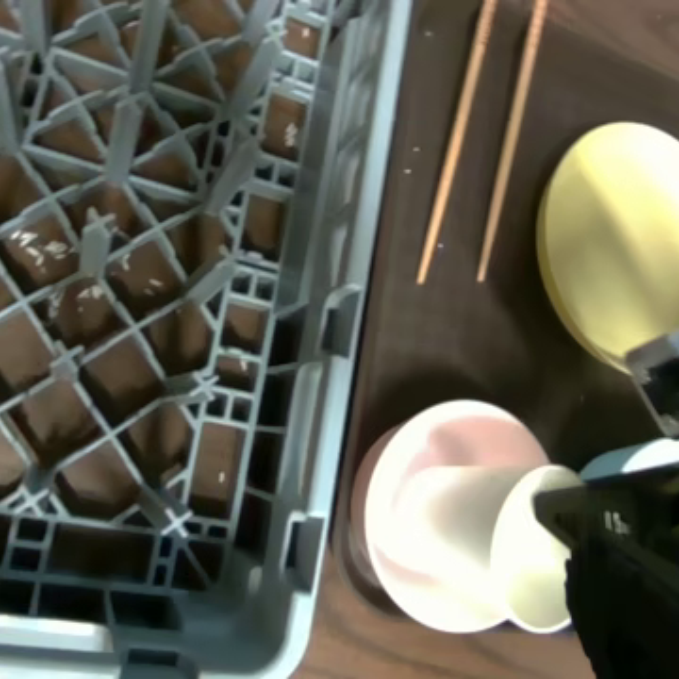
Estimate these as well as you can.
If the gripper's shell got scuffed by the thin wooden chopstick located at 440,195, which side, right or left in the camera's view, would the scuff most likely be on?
Right
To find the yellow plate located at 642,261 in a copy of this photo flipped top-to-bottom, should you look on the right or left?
Right
